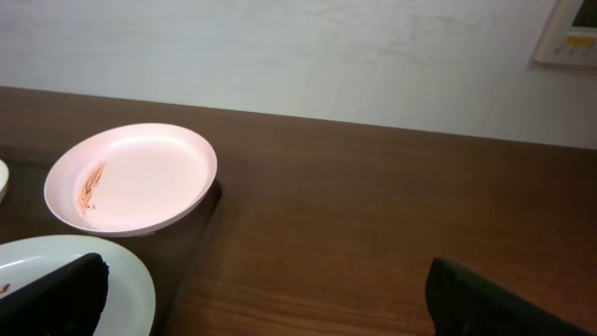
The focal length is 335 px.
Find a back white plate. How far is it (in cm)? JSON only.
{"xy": [133, 176], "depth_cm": 40.9}
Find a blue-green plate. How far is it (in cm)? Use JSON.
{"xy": [129, 287], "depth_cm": 27.0}
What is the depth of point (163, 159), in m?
0.43
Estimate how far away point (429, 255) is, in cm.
33.6
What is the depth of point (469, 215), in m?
0.40
